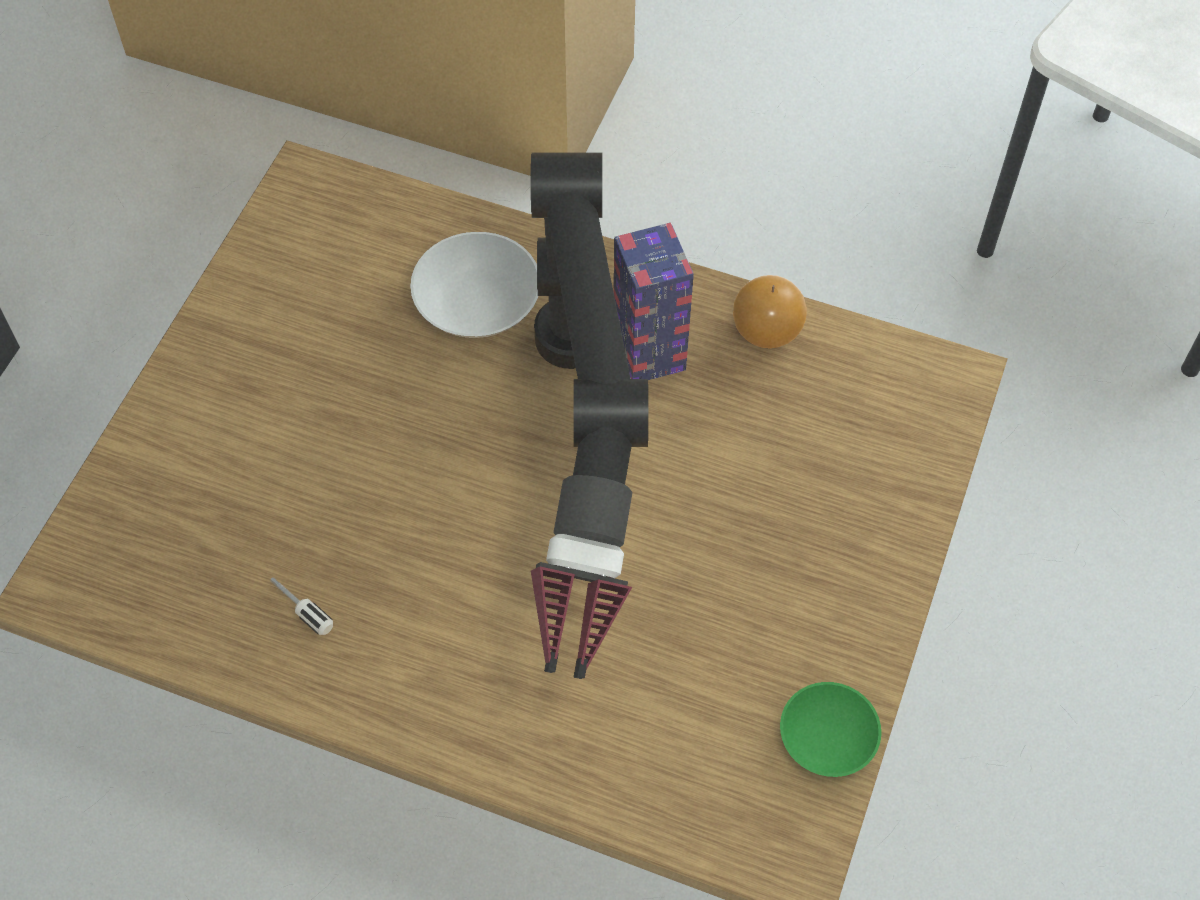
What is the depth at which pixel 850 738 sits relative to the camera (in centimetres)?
172.3

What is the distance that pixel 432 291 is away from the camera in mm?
2000

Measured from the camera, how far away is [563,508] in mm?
1570

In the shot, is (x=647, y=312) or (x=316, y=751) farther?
(x=316, y=751)

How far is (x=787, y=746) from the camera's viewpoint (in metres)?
1.697

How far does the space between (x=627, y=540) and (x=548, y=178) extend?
0.415 metres

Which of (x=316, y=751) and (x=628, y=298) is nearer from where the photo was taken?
(x=628, y=298)

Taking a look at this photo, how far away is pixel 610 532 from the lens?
5.110 ft

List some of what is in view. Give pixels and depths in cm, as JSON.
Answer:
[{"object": "box", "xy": [653, 300], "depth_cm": 182.1}, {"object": "bowl", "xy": [830, 729], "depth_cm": 172.8}]

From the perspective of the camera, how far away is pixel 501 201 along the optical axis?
2885 mm

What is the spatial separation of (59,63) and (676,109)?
110.4 cm

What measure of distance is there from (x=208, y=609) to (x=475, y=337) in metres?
0.426

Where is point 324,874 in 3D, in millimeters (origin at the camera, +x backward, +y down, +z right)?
(-2284, 568, -369)

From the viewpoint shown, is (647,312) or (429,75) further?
(429,75)

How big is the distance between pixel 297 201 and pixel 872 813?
1.117m

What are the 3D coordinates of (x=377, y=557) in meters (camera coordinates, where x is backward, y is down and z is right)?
(-1.834, 0.115, -0.239)

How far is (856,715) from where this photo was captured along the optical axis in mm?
1731

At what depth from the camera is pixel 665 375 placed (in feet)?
6.413
